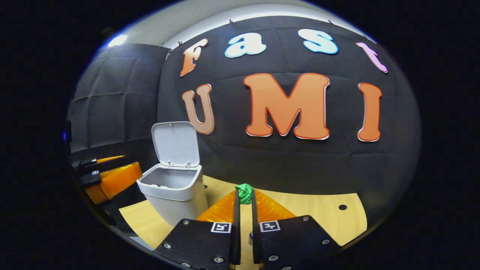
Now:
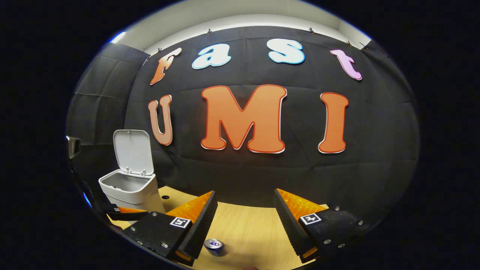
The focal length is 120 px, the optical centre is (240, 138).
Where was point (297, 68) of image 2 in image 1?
[333, 57]
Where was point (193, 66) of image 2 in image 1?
[227, 54]
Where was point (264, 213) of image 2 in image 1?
[302, 199]
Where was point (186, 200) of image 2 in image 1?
[224, 189]
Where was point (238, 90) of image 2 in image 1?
[281, 78]
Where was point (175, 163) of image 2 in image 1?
[215, 152]
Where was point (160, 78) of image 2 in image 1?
[191, 69]
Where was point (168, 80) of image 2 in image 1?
[201, 70]
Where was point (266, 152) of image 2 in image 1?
[311, 139]
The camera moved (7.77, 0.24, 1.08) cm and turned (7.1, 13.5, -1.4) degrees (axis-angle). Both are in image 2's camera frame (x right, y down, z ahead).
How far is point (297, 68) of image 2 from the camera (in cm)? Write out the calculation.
Match in image 1: (333, 57)
Lens distortion: too large to triangulate
Estimated depth ≈ 40.0 cm
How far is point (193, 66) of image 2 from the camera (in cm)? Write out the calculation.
Match in image 1: (227, 54)
Lens distortion: too large to triangulate
Estimated depth ≈ 51.3 cm
